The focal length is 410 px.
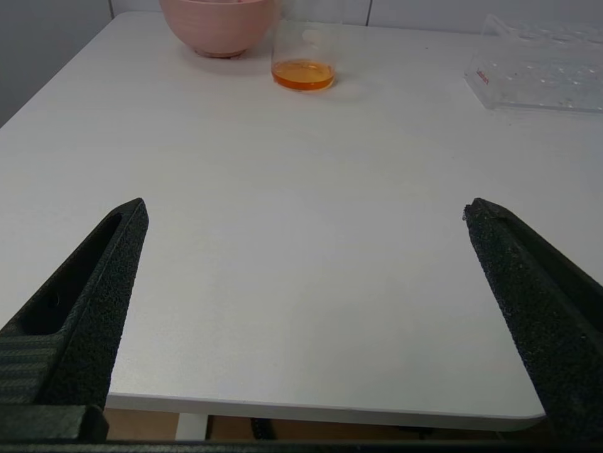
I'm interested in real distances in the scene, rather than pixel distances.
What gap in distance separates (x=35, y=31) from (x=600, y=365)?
82.4 cm

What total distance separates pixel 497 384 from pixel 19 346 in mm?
236

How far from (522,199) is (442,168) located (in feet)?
0.226

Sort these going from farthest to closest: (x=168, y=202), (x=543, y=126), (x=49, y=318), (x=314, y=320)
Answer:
1. (x=543, y=126)
2. (x=168, y=202)
3. (x=314, y=320)
4. (x=49, y=318)

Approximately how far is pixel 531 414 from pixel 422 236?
0.430ft

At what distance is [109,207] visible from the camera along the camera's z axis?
0.984 feet

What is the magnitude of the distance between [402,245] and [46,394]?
0.264m

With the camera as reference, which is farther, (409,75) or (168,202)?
(409,75)

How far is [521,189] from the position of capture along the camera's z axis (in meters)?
0.362

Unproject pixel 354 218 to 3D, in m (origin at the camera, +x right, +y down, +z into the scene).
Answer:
(0.040, -0.006, 0.316)

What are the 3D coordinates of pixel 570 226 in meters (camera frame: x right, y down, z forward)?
(0.213, 0.000, 0.334)

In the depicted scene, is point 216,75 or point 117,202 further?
point 216,75

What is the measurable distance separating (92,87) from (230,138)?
0.182 metres

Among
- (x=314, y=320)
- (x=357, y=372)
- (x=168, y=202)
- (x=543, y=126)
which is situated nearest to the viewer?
(x=357, y=372)

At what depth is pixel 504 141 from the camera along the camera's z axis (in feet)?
1.363

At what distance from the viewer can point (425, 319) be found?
257mm

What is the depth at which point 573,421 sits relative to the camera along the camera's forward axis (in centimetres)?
8.0

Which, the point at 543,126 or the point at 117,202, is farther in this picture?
the point at 543,126

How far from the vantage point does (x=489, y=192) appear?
1.164 feet

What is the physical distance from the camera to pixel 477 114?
0.451 metres

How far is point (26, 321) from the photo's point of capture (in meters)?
0.074

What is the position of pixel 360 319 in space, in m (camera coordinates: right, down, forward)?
(0.036, 0.057, 0.252)

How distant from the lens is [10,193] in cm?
30.1
